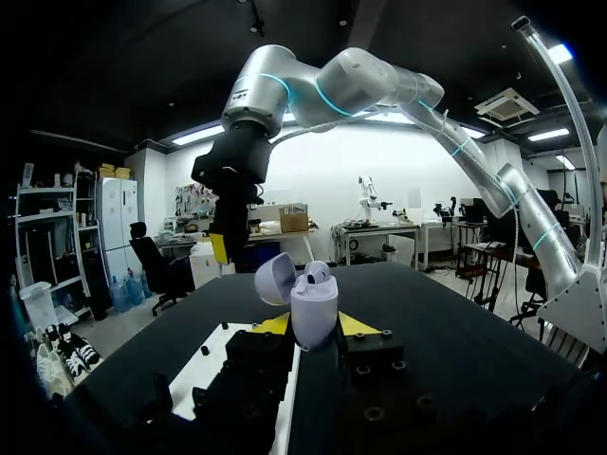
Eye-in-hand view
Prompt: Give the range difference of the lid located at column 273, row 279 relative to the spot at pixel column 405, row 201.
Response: -3.01 metres

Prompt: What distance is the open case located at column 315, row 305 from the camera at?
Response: 0.09 metres

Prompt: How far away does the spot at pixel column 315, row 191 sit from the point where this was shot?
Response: 3.10 metres

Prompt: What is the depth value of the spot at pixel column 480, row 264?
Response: 2.25 metres

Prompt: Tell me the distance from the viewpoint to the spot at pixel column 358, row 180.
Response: 2.90 metres

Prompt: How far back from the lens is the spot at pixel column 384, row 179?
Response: 3.09 metres

